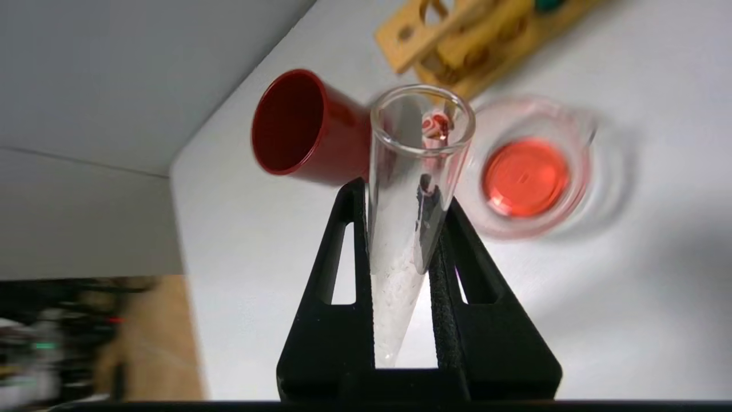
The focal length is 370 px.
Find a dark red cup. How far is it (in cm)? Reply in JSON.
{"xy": [331, 135], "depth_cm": 26.3}
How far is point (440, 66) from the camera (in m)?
0.266
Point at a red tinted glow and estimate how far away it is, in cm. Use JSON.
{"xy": [527, 170], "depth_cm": 25.5}
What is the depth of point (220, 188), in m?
0.475
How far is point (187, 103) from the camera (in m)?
0.483
